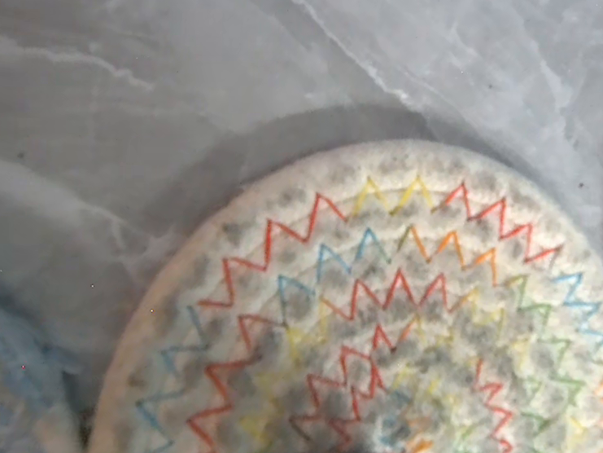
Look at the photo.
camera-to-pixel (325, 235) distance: 10cm
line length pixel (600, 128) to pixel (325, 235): 7cm
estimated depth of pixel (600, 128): 11cm
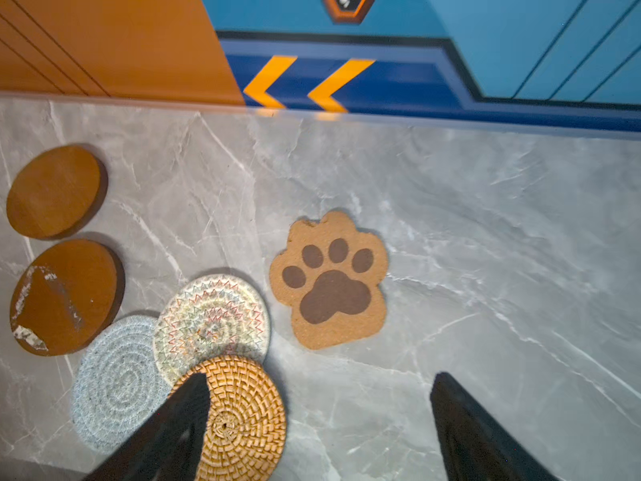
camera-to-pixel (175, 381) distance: 25cm
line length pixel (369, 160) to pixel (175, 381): 28cm
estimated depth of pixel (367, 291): 26cm
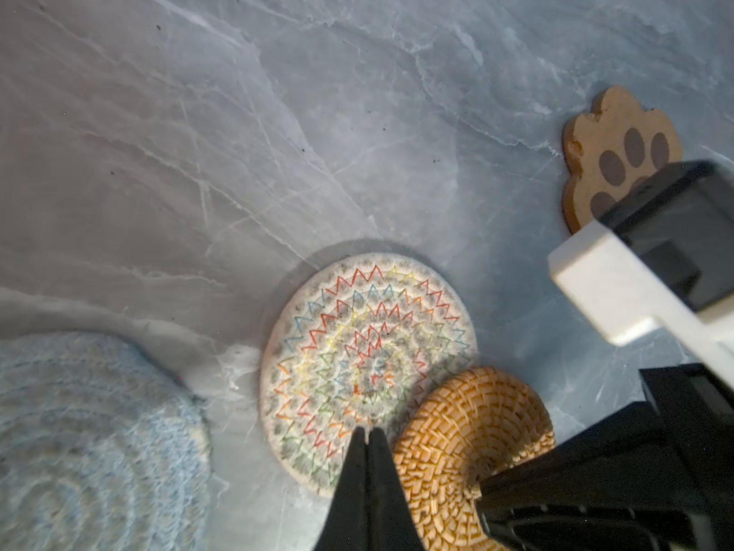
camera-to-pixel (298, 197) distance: 14cm
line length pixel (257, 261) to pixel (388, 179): 7cm
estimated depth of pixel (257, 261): 13cm
